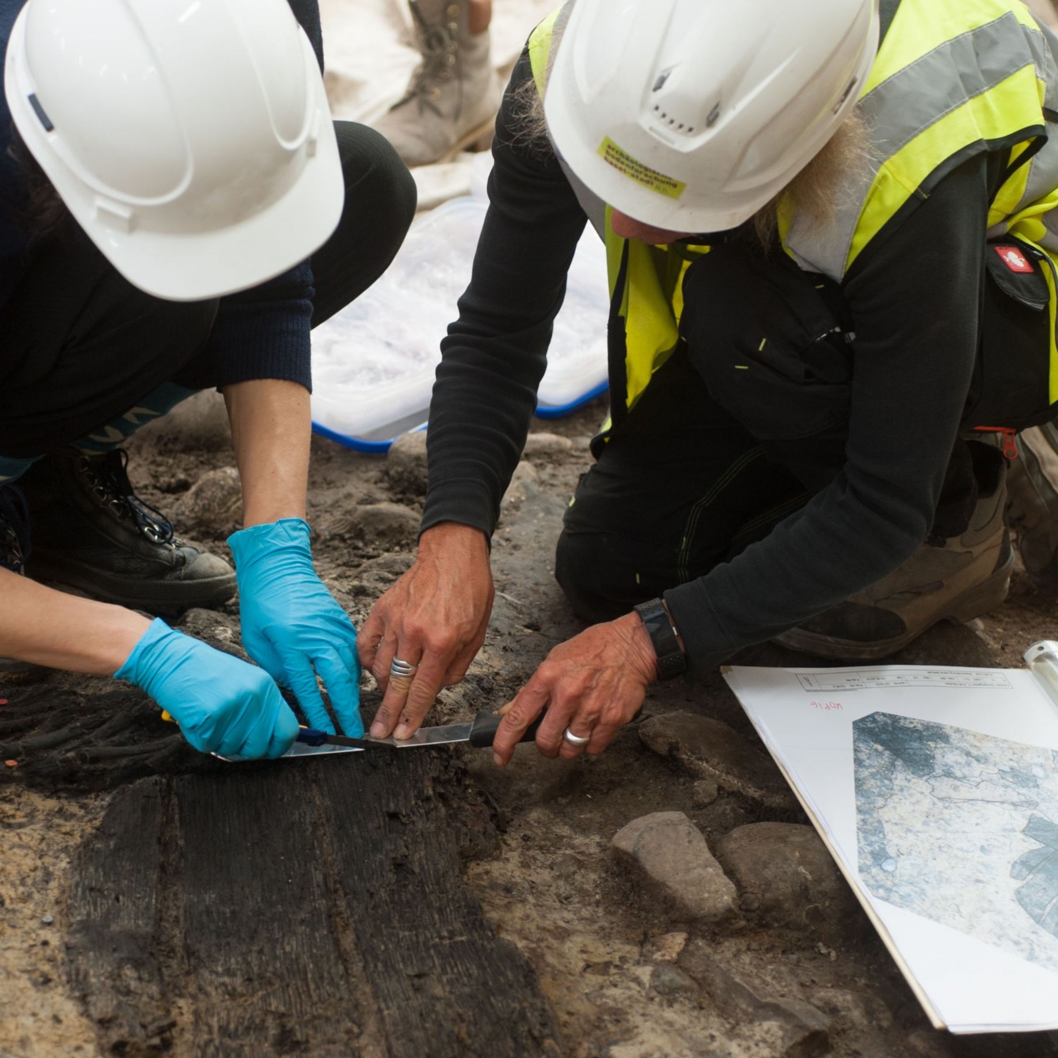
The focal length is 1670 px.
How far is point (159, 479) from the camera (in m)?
1.691
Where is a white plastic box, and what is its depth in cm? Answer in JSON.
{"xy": [418, 319], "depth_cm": 188.8}
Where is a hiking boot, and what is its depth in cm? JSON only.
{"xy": [920, 590], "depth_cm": 141.2}
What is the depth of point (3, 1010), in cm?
107.7
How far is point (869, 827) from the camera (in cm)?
120.5
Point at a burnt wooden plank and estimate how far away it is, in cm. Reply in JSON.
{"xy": [122, 923], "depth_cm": 113.3}
